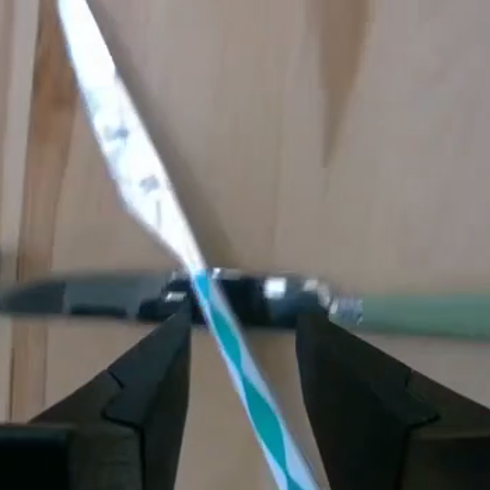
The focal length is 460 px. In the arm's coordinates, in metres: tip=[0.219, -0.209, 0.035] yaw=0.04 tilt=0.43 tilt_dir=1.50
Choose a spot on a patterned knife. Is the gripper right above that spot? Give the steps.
Patterned knife: at (234, 349)
Where the gripper would land: (234, 323)
Gap right in the picture: about 0.000 m
Gap up in the picture: about -0.008 m
Picture right, in the arm's axes = (cos(yaw), sin(yaw)) = (cos(0.04), sin(0.04)) = (0.999, 0.040)
Picture up, in the arm's axes = (-sin(yaw), cos(yaw)) = (-0.040, 0.999)
Move = gap right * picture right + gap up * picture up = 0.000 * (0.999, 0.040) + (-0.008) * (-0.040, 0.999) = (0.000, -0.008) m
Target = tip + move = (0.219, -0.209) + (0.000, -0.008) = (0.219, -0.217) m
Distance to move = sqrt(0.000^2 + (-0.008)^2) = 0.008 m
Lined up (within 0.02 m)? 0.008 < 0.02, so yes
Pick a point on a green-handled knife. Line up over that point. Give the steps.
Green-handled knife: at (486, 315)
Where the gripper would land: (234, 323)
Gap right in the picture: about 0.088 m
Gap up in the picture: about 0.001 m
Picture right, in the arm's axes = (cos(yaw), sin(yaw)) = (cos(0.04), sin(0.04)) = (0.999, 0.040)
Picture up, in the arm's axes = (-sin(yaw), cos(yaw)) = (-0.040, 0.999)
Move = gap right * picture right + gap up * picture up = 0.088 * (0.999, 0.040) + 0.001 * (-0.040, 0.999) = (0.088, 0.005) m
Target = tip + move = (0.219, -0.209) + (0.088, 0.005) = (0.307, -0.204) m
Distance to move = sqrt(0.088^2 + 0.005^2) = 0.088 m
Lined up before moving (within 0.02 m)? 0.088 >= 0.02, so no
